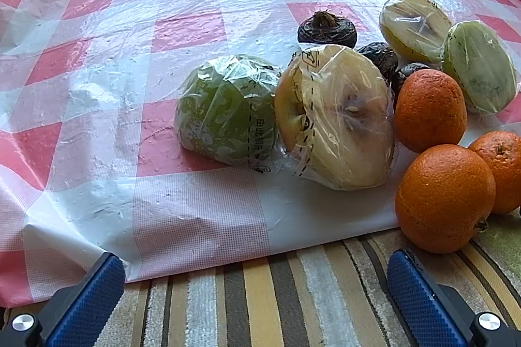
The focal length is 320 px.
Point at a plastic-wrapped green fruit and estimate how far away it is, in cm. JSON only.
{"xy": [223, 120], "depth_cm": 13.5}
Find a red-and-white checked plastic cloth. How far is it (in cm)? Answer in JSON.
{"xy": [71, 13], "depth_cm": 27.4}
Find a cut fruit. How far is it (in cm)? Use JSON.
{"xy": [332, 94], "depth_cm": 11.8}
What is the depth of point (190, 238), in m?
0.125
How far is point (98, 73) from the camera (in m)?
0.204
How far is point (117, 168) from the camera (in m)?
0.151
